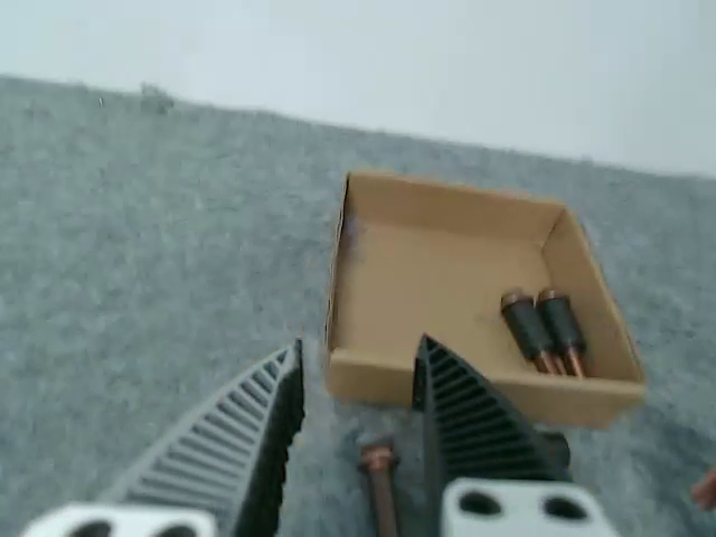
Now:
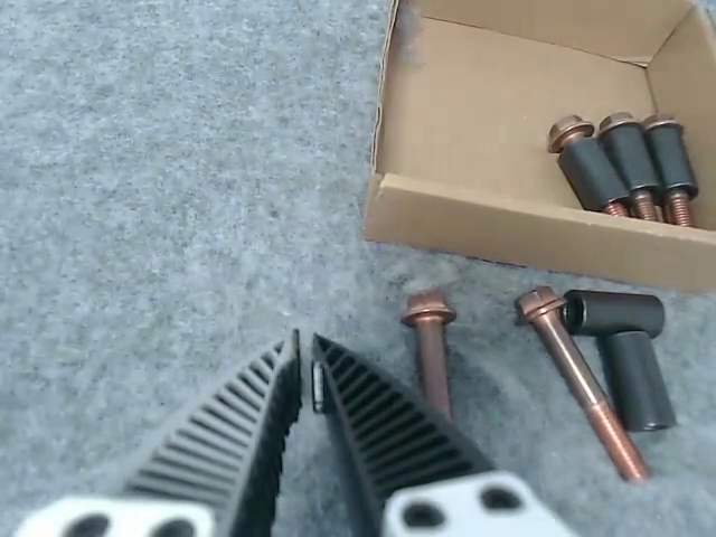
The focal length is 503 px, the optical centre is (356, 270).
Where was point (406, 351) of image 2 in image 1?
[362, 495]
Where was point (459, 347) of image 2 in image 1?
[406, 488]
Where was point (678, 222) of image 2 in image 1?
[575, 372]
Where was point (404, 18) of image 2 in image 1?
[349, 227]
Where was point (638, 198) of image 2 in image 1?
[542, 356]
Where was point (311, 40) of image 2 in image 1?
[280, 244]
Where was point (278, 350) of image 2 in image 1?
on the gripper
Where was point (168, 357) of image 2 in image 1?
hidden
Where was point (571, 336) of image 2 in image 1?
hidden
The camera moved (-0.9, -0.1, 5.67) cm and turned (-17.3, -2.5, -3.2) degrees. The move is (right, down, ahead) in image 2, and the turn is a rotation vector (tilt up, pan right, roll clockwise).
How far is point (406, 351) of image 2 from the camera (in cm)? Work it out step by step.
In image 1: (362, 495)
Lens distortion: small
Corrected for the turn = (362, 495) rotated by (17.3, 2.5, 3.2) degrees = (375, 331)
Shift in x = 375 − 406 = -31 px
Pixels from centre = 375 − 356 = 19 px
Depth = (focal length × move right − pixels from centre × move ahead) ÷ shift = (503 × (-0.9) − 19 × 5.67) ÷ (-31) = (-452.7 − 107.73) ÷ (-31) = -560.43 ÷ (-31) = 18.1 cm
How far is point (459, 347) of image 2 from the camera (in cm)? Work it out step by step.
In image 1: (406, 488)
Lens distortion: small
Corrected for the turn = (406, 488) rotated by (17.3, 2.5, 3.2) degrees = (416, 327)
Shift in x = 416 − 459 = -43 px
Pixels from centre = 416 − 356 = 60 px
Depth = (focal length × move right − pixels from centre × move ahead) ÷ shift = (503 × (-0.9) − 60 × 5.67) ÷ (-43) = (-452.7 − 340.2) ÷ (-43) = -792.9 ÷ (-43) = 18.4 cm
